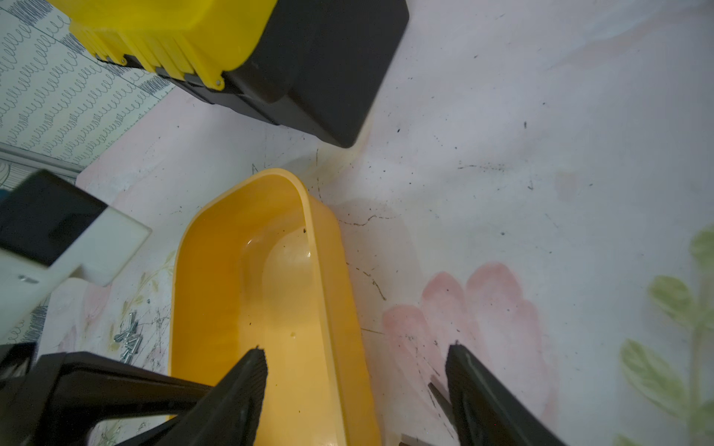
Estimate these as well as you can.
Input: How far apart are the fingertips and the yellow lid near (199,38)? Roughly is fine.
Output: 15 cm.
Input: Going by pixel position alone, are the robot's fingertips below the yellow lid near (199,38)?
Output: Yes.
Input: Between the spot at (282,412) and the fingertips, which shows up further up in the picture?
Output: The fingertips.
